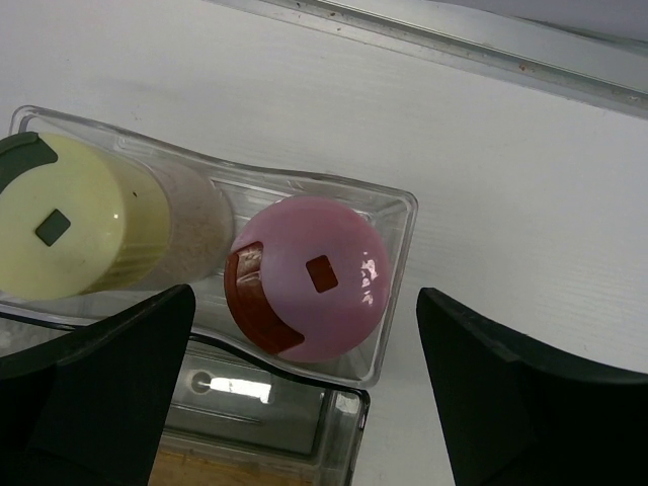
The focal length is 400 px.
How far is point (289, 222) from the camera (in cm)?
10.9
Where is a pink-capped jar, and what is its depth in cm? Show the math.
Location: (309, 277)
Edge pixels: (307, 196), (307, 361)
Apparent size = 361 − 196 = 165 px
True size ≈ 4.6 cm
Distance = focal length × true size ÷ apparent size = 400 × 4.6 ÷ 165 = 11.2 cm
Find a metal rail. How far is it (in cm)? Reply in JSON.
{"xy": [456, 39], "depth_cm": 22.9}
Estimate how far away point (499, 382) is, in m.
0.082
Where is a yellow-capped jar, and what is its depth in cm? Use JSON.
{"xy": [61, 228], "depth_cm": 10.7}
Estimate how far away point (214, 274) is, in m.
0.219
